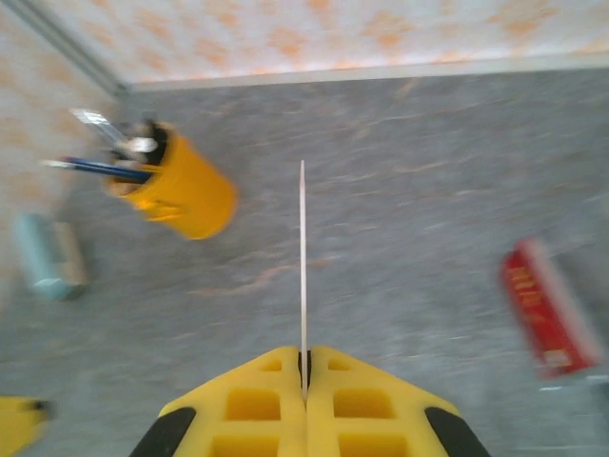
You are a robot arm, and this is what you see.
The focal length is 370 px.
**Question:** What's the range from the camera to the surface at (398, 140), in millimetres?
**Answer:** 413

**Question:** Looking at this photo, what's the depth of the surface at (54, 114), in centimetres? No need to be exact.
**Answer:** 67

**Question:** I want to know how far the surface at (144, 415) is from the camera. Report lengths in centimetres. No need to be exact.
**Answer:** 39

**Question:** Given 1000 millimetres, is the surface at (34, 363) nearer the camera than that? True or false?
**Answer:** True.

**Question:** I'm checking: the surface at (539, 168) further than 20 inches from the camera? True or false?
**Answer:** False.

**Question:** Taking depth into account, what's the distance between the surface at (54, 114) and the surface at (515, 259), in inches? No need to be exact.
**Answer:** 30

